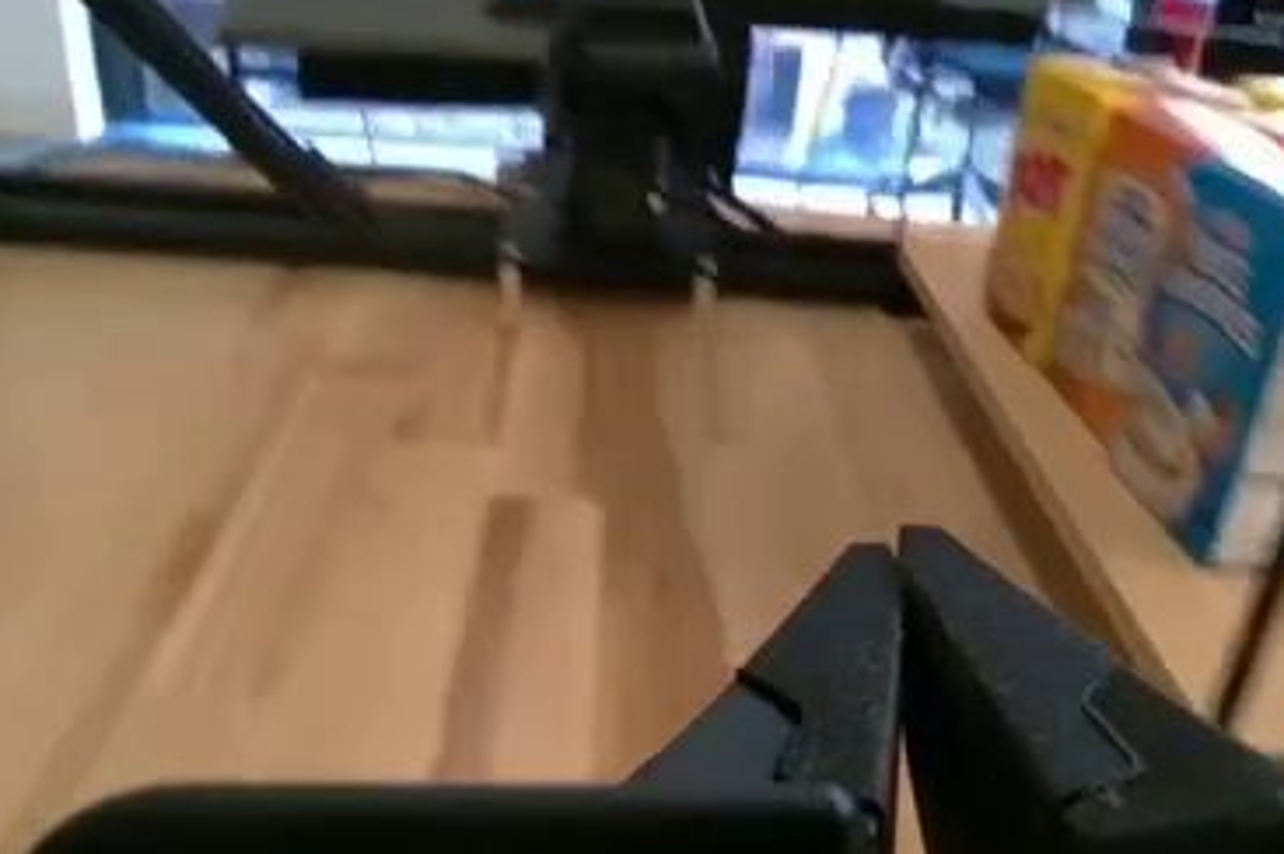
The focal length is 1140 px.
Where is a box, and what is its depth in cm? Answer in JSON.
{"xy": [1079, 89], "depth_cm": 48.0}
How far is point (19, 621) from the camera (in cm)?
34.6
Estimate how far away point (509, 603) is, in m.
0.39
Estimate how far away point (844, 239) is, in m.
0.70
